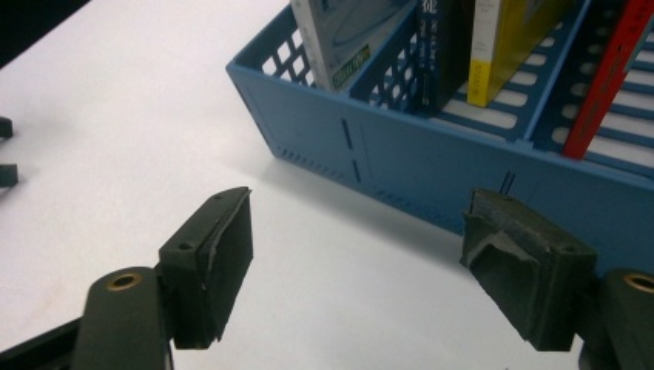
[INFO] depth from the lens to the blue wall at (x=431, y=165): 16.4 centimetres
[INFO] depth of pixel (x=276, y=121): 22.1 centimetres
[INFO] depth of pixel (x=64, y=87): 41.3 centimetres
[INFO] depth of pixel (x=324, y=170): 24.0 centimetres
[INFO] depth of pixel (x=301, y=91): 17.6 centimetres
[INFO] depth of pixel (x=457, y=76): 24.8 centimetres
